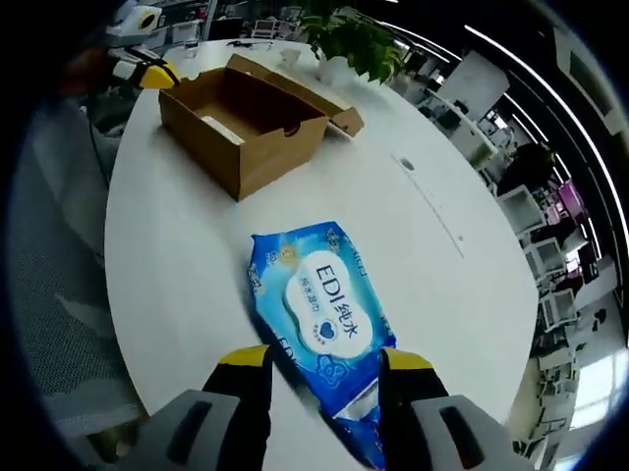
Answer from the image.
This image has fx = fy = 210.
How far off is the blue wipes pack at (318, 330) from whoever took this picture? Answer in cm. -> 17.6 cm
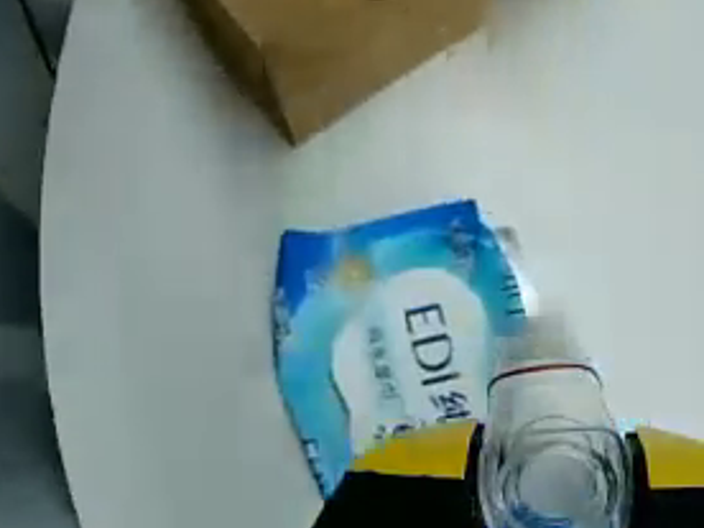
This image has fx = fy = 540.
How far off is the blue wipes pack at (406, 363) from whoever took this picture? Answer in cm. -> 23.6 cm
